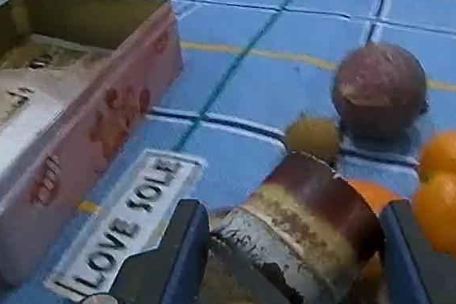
1. Suppose the tin at (93,112) gets bumped rightward in the photo. Does that move it toward the centre? Format: JSON
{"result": "yes"}
2. Would the purple passion fruit at (379,86) survive a crop that discards the right half of the image? Format: JSON
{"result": "no"}
3. Which half of the picture would contain the purple passion fruit at (379,86), left or right, after a flip that keeps the top and bottom edges where they are? Format: JSON
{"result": "left"}
